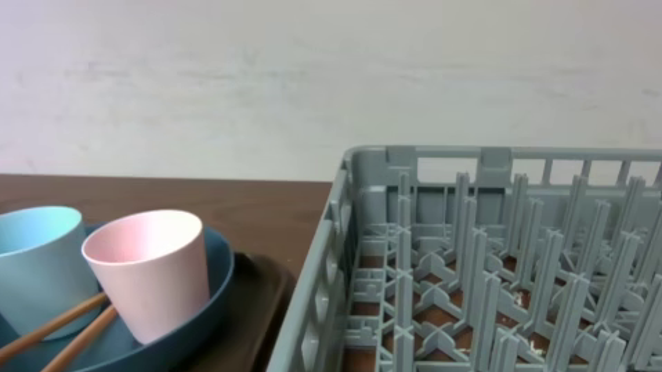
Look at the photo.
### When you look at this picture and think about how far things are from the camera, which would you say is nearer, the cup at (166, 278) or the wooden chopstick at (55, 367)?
the wooden chopstick

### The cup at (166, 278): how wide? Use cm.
roughly 6.9 centimeters

